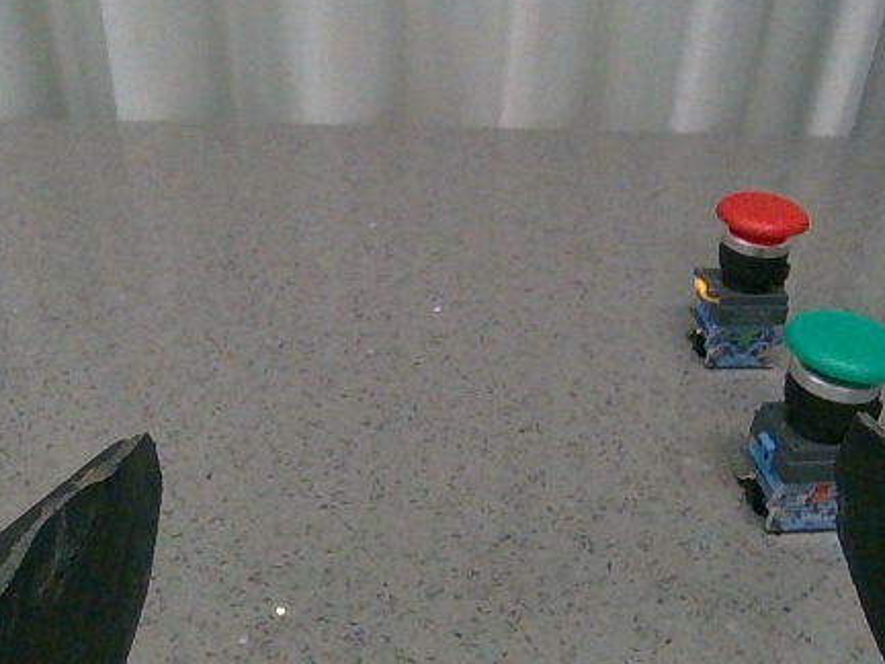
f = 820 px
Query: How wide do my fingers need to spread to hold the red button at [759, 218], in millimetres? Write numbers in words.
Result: thirty-seven millimetres
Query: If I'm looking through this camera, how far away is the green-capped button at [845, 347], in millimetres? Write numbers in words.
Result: two hundred sixty-three millimetres
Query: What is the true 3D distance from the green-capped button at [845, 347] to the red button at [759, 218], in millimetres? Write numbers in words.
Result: ninety-eight millimetres
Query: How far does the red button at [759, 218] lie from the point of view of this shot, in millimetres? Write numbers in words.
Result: three hundred forty-eight millimetres
